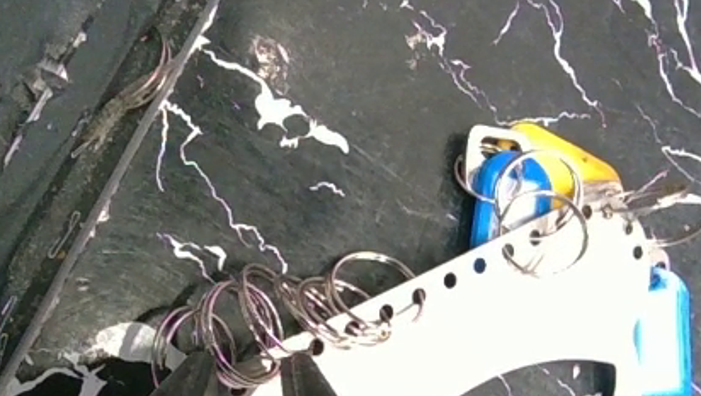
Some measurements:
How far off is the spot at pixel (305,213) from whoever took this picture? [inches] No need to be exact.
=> 7 inches
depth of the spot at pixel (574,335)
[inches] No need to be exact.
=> 8 inches
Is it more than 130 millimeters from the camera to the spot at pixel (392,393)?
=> yep
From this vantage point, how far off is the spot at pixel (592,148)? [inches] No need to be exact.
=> 9 inches
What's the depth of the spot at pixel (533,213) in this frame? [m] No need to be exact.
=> 0.20 meters
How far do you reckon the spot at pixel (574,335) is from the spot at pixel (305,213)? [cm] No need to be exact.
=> 9 centimeters
